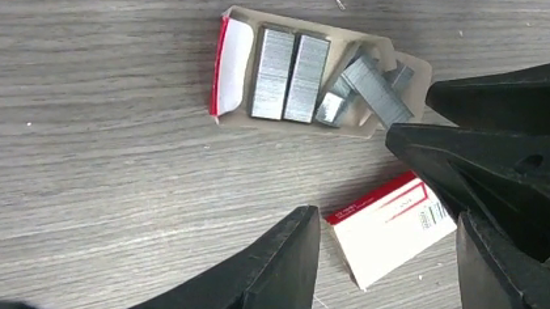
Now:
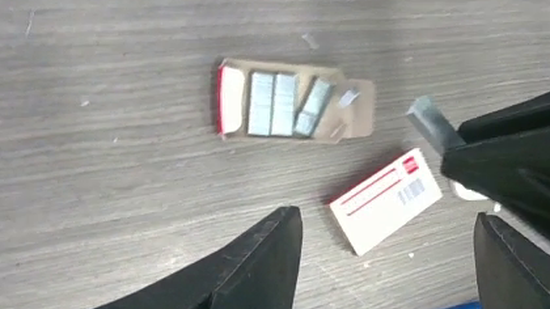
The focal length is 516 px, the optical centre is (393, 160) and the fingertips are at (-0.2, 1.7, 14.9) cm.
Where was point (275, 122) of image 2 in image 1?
[290, 102]
